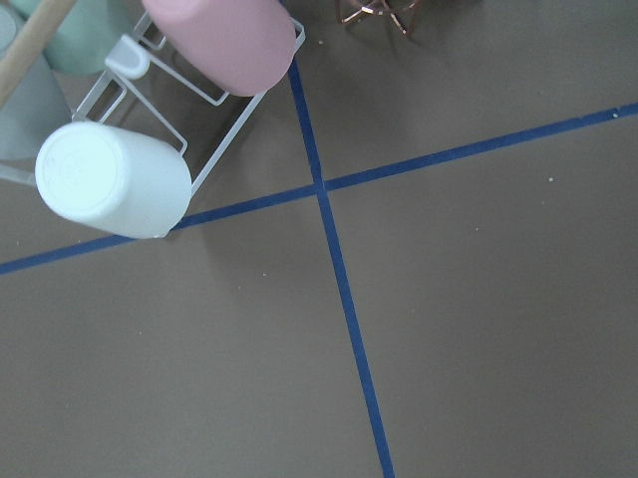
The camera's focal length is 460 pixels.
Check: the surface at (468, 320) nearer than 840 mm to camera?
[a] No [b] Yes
b
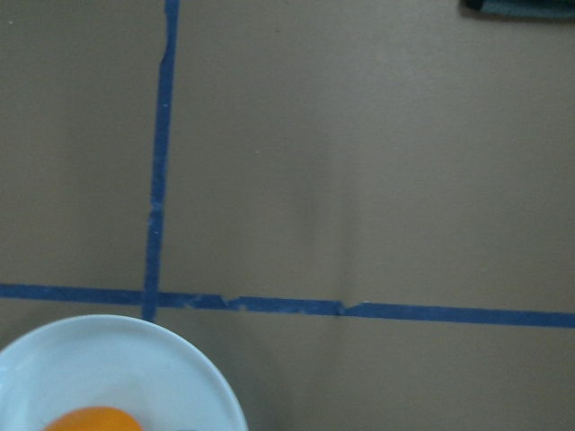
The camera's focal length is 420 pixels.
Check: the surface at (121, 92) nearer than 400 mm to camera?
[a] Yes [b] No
a
